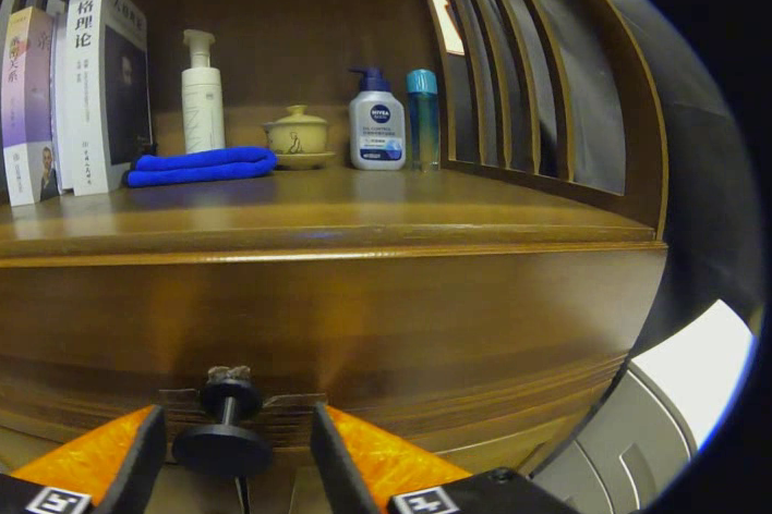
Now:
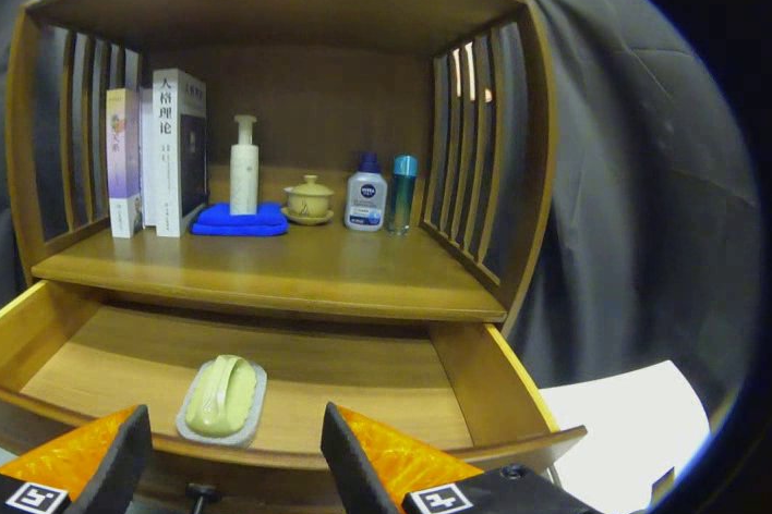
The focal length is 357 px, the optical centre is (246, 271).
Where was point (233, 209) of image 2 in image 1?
[191, 149]
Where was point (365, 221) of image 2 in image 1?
[382, 155]
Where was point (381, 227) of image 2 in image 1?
[404, 162]
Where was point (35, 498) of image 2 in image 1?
on the gripper
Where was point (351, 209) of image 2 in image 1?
[361, 141]
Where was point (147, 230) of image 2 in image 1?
[64, 194]
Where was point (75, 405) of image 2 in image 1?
out of view
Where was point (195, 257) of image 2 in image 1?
[124, 206]
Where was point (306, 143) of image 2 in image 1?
[284, 78]
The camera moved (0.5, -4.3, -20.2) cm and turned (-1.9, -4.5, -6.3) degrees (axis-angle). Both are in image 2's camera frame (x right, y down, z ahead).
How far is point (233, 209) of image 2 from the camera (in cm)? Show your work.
In image 1: (191, 149)
Lens distortion: too large to triangulate
Depth by eye ≈ 56.3 cm
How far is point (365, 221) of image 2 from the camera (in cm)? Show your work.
In image 1: (382, 155)
Lens distortion: too large to triangulate
Depth by eye ≈ 54.8 cm
